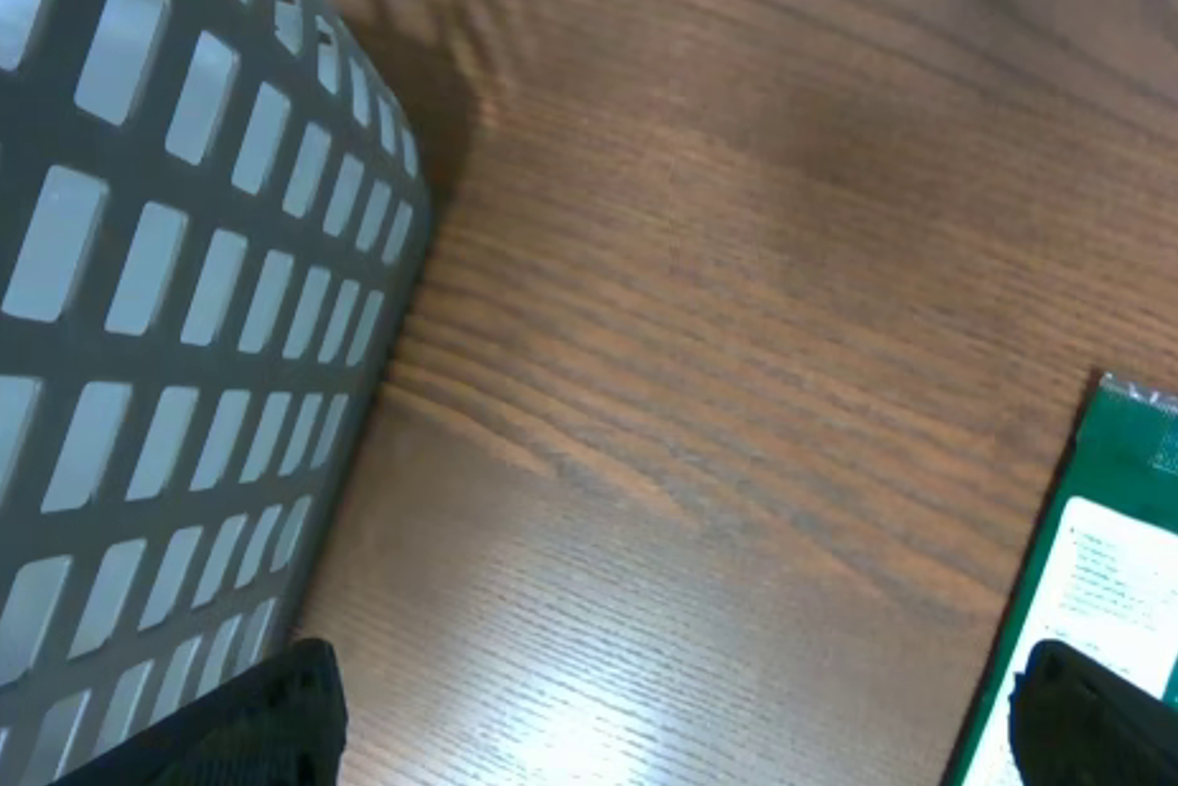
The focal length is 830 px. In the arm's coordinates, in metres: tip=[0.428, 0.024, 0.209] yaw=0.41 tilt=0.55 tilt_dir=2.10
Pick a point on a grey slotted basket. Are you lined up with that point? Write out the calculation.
Grey slotted basket: pixel (141, 260)
Going straight down, the gripper lands at: (712, 533)
Offset right in the image ≈ -0.106 m
Offset up in the image ≈ 0.064 m
Image right, in the arm's axes = (cos(yaw), sin(yaw)) = (cos(0.41), sin(0.41)) = (0.917, 0.399)
Image up, in the arm's axes = (-sin(yaw), cos(yaw)) = (-0.399, 0.917)
Move = offset right * image right + offset up * image up = -0.106 * (0.917, 0.399) + 0.064 * (-0.399, 0.917) = (-0.123, 0.016) m
Target = tip + move = (0.428, 0.024) + (-0.123, 0.016) = (0.305, 0.040) m
Length of the move = sqrt((-0.123)^2 + 0.016^2) = 0.124 m
Lined up (within 0.02 m)? 0.124 >= 0.02, so no
